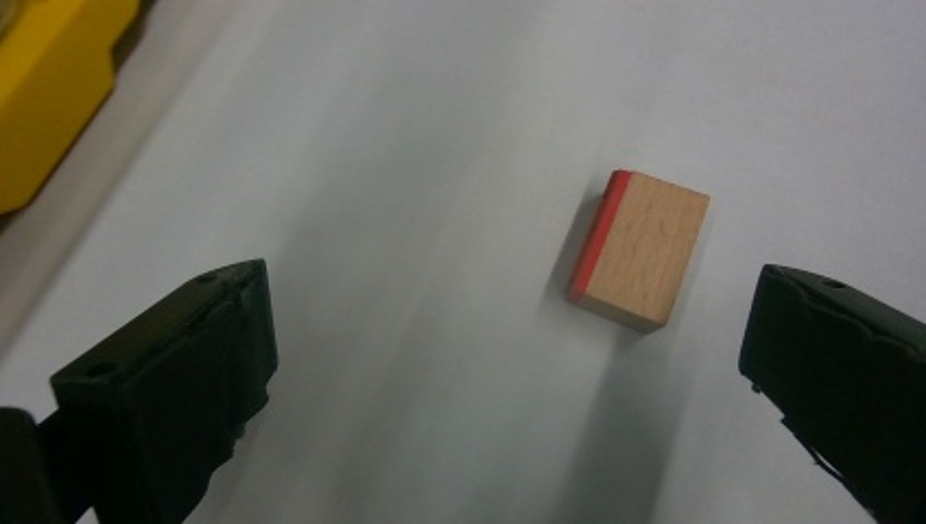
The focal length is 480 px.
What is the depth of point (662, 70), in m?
0.144
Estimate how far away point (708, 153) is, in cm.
13.6
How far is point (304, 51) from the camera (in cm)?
15.8
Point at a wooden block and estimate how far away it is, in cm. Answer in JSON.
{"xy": [638, 249], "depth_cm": 11.5}
